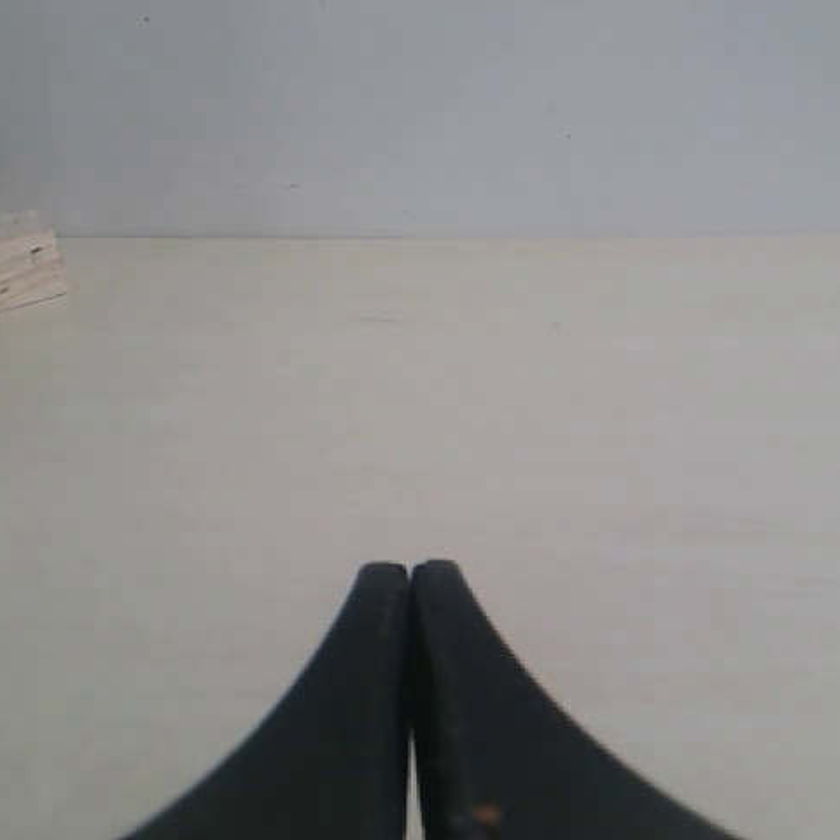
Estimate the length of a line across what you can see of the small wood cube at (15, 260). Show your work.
Real size ≈ 6.1 cm
Edge pixels: (4, 216), (27, 302)
Size in pixels = sqrt((27 - 4)^2 + (302 - 216)^2) = 89 px
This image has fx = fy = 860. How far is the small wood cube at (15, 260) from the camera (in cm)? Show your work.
Distance = focal length * real size / size in pixels = 860 * 6.1 / 89 = 58.9 cm
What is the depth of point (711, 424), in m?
0.466
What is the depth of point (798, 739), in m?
0.303
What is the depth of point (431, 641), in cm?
9.3
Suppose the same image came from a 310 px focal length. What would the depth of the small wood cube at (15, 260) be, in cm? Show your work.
Distance = focal length * real size / size in pixels = 310 * 6.1 / 89 = 21.2 cm
